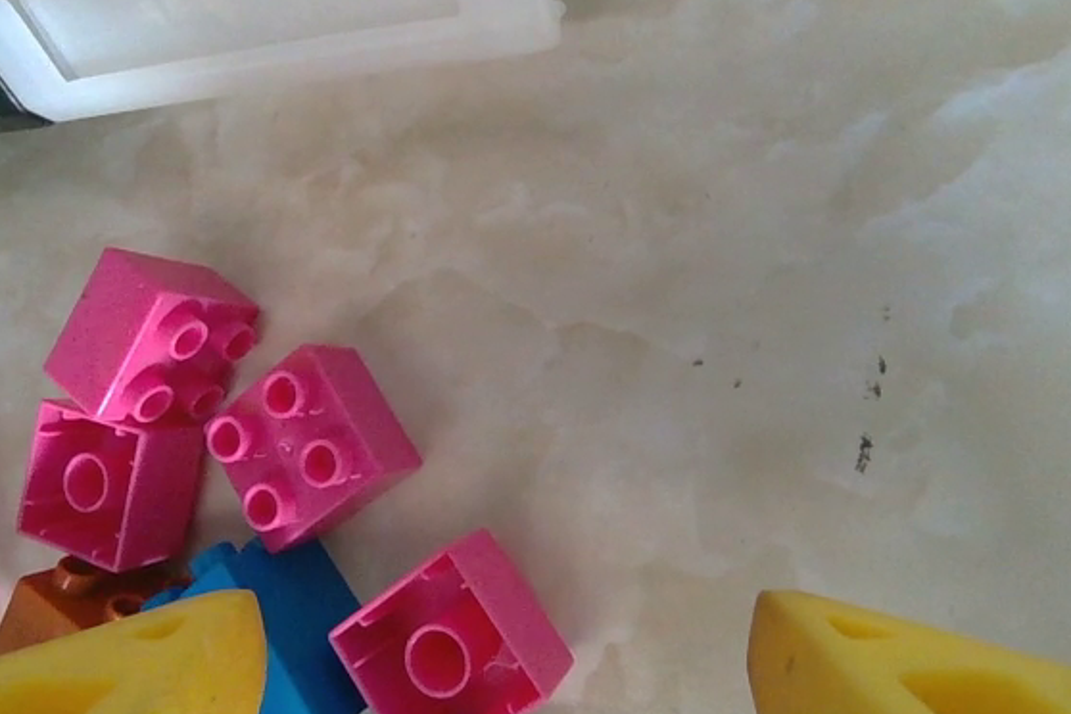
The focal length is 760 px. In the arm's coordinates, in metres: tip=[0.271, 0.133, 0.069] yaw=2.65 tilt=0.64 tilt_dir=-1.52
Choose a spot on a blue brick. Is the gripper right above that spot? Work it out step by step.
Blue brick: at (302, 624)
Going straight down, the gripper lands at: (614, 546)
Error right in the image ~ -0.057 m
Error up in the image ~ -0.015 m
Image right, in the arm's axes = (cos(yaw), sin(yaw)) = (cos(2.65), sin(2.65)) = (-0.882, 0.472)
Image up, in the arm's axes = (-sin(yaw), cos(yaw)) = (-0.472, -0.882)
Move = error right * image right + error up * image up = -0.057 * (-0.882, 0.472) + (-0.015) * (-0.472, -0.882) = (0.057, -0.014) m
Target = tip + move = (0.271, 0.133) + (0.057, -0.014) = (0.328, 0.119) m
Distance to move = sqrt(0.057**2 + (-0.014)**2) = 0.059 m
Lined up (within 0.02 m)? 0.059 >= 0.02, so no
